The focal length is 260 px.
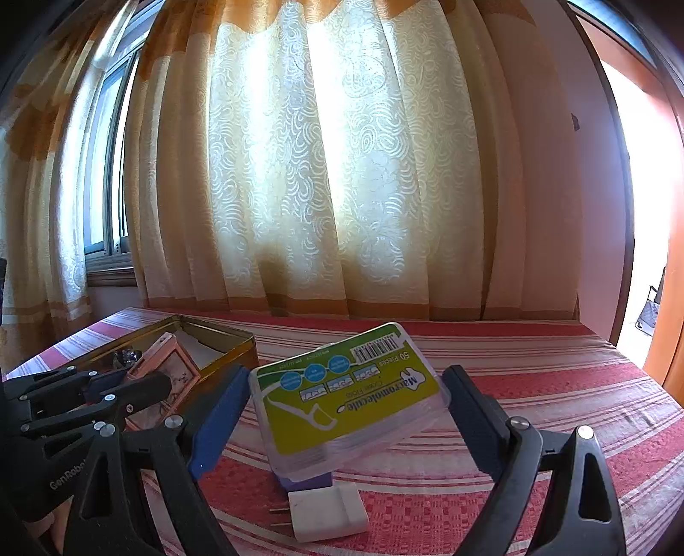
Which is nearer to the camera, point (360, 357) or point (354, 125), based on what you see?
point (360, 357)

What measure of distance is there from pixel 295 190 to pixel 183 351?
0.346 metres

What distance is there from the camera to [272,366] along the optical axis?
110 mm

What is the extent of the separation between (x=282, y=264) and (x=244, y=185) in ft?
0.589

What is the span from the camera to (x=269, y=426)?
0.089 m

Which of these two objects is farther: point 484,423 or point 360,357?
point 360,357

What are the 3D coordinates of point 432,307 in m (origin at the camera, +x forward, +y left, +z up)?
(0.475, -0.165, -0.024)

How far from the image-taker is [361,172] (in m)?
0.412

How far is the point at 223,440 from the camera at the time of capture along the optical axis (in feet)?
0.253

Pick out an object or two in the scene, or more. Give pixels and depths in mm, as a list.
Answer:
- flat floss box (349, 400): 97 mm
- white plug (326, 511): 123 mm

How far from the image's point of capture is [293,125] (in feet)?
1.245

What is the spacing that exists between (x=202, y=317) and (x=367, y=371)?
51.3 cm

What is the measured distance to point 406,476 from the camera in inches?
6.56

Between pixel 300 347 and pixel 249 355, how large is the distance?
0.105m

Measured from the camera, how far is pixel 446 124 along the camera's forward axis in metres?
0.361

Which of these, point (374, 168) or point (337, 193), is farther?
point (337, 193)

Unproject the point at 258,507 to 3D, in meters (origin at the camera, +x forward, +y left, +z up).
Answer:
(0.136, 0.062, -0.154)

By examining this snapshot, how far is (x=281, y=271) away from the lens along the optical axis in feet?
1.668
